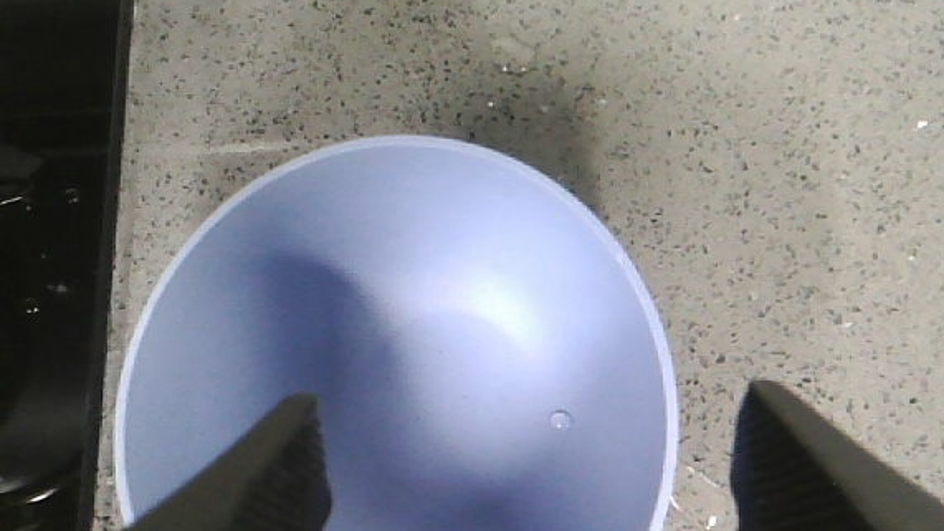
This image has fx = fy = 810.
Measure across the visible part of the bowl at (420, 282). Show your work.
Real span ≈ 14.7 cm
Edges: (119, 388), (673, 388)
Apparent span = 673 − 119 = 554 px
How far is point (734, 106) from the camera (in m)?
0.288
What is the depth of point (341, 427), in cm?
26.9
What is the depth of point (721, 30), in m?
0.296
